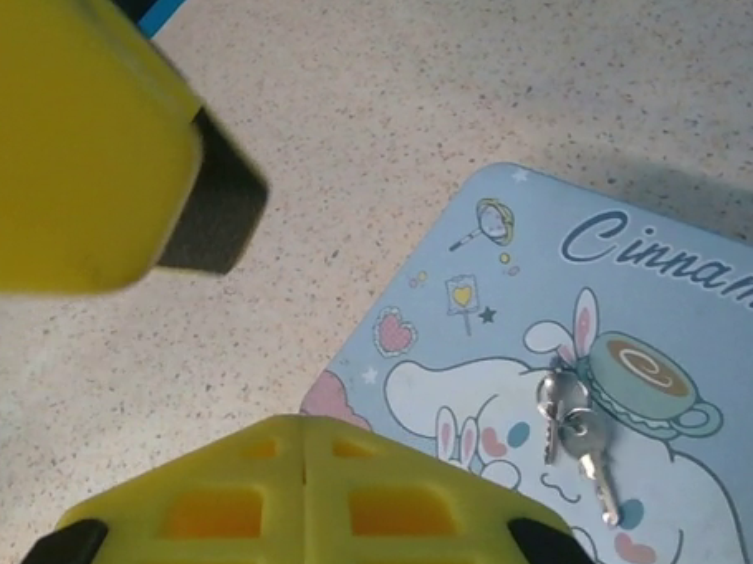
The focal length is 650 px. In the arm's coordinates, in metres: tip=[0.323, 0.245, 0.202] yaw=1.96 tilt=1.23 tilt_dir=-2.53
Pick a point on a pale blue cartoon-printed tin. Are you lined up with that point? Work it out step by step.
Pale blue cartoon-printed tin: at (687, 329)
Where the gripper would land if it went straight down: below the picture
Offset right in the picture ~ 0.058 m
Offset up in the picture ~ 0.057 m
Picture right, in the arm's axes = (cos(yaw), sin(yaw)) = (cos(1.96), sin(1.96)) = (-0.379, 0.925)
Picture up, in the arm's axes = (-sin(yaw), cos(yaw)) = (-0.925, -0.379)
Move = offset right * picture right + offset up * picture up = 0.058 * (-0.379, 0.925) + 0.057 * (-0.925, -0.379) = (-0.075, 0.032) m
Goal = tip + move = (0.323, 0.245) + (-0.075, 0.032) = (0.248, 0.277) m
Length of the move = sqrt((-0.075)**2 + 0.032**2) = 0.082 m
Lined up (within 0.02 m)? 0.082 >= 0.02, so no
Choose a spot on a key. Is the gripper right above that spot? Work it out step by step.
Key: at (581, 429)
Where the gripper would land if it went straight down: below the picture
Offset right in the picture ~ 0.023 m
Offset up in the picture ~ 0.037 m
Picture right, in the arm's axes = (cos(yaw), sin(yaw)) = (cos(1.96), sin(1.96)) = (-0.379, 0.925)
Picture up, in the arm's axes = (-sin(yaw), cos(yaw)) = (-0.925, -0.379)
Move = offset right * picture right + offset up * picture up = 0.023 * (-0.379, 0.925) + 0.037 * (-0.925, -0.379) = (-0.043, 0.007) m
Goal = tip + move = (0.323, 0.245) + (-0.043, 0.007) = (0.280, 0.252) m
Length of the move = sqrt((-0.043)**2 + 0.007**2) = 0.044 m
Lined up (within 0.02 m)? 0.044 >= 0.02, so no
